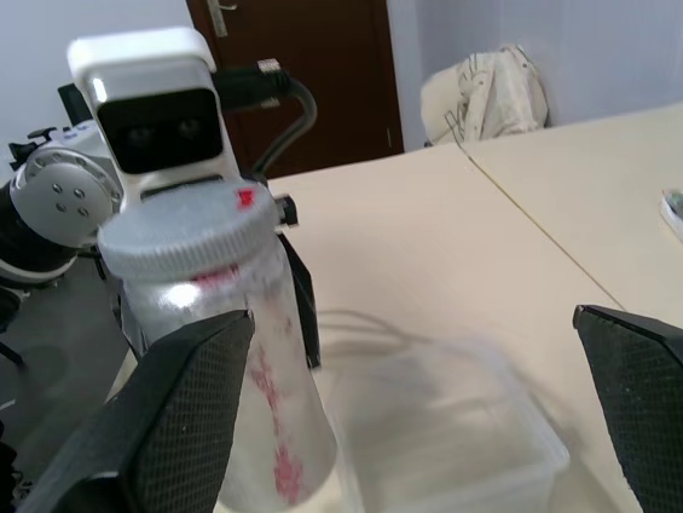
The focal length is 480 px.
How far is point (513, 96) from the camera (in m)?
1.10
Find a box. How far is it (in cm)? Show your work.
Position in the image: (440, 442)
Endpoints: (341, 473), (538, 409)
Span in pixels = √((538 - 341)² + (473 - 409)²) = 207 px
Actual span ≈ 12.3 cm
Depth = focal length × actual span / span in pixels = 480 × 12.3 / 207 = 28.5 cm
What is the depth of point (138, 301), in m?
0.13
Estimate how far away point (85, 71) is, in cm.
15.0
